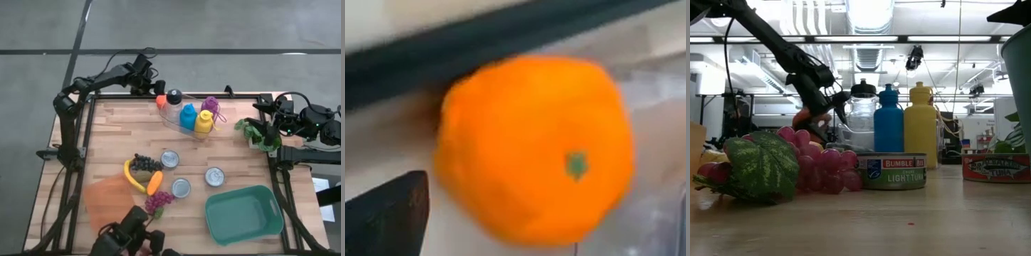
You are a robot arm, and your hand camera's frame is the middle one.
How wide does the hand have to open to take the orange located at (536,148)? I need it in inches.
It's about 2.7 inches across.

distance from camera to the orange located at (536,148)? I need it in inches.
The camera is 5.5 inches from the orange located at (536,148).

